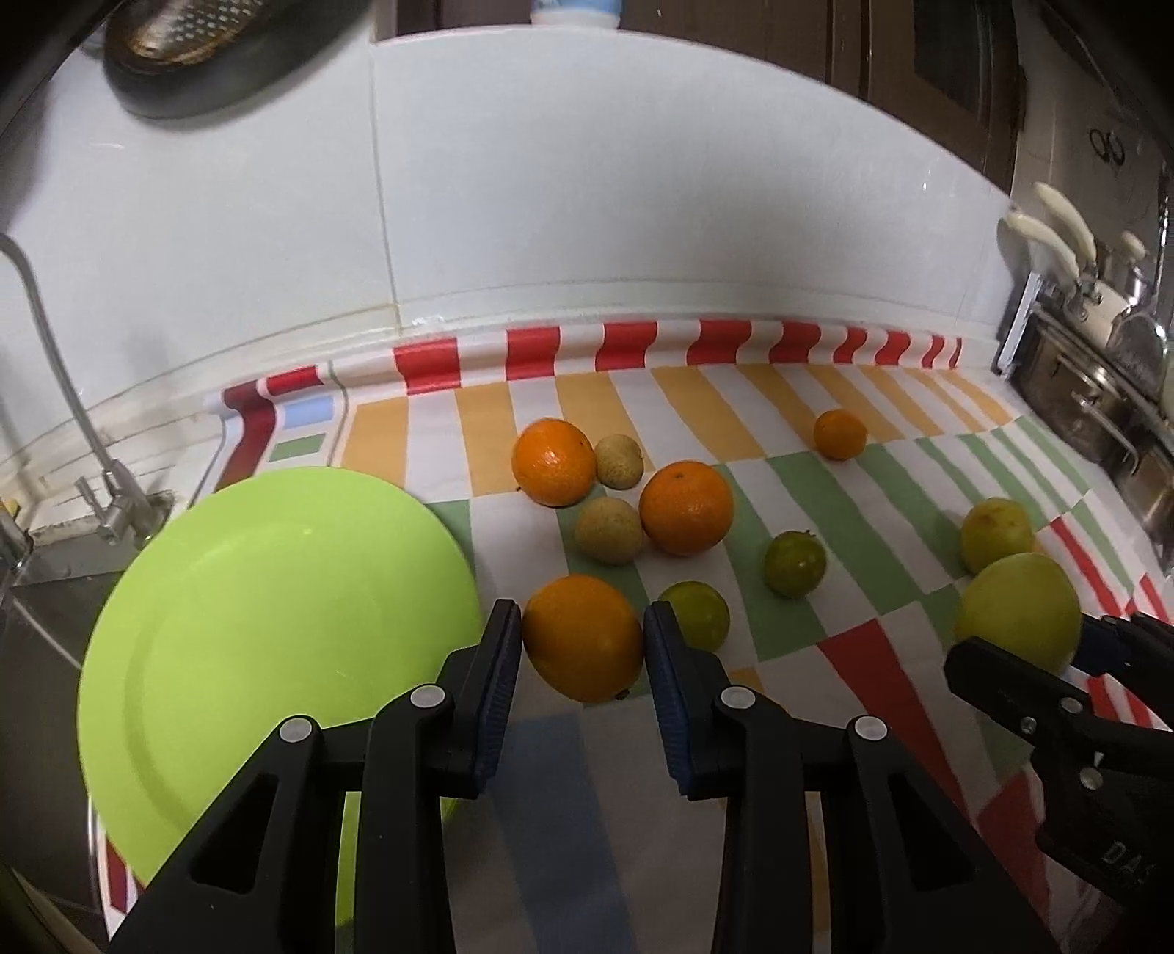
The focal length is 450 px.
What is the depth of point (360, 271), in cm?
24.3
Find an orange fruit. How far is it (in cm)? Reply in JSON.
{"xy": [580, 630], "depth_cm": 11.6}
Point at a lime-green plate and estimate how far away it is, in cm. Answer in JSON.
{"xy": [312, 591], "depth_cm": 17.2}
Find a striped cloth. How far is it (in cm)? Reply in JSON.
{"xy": [580, 849], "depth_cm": 11.1}
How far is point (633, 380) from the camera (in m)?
0.308
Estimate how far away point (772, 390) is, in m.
0.308
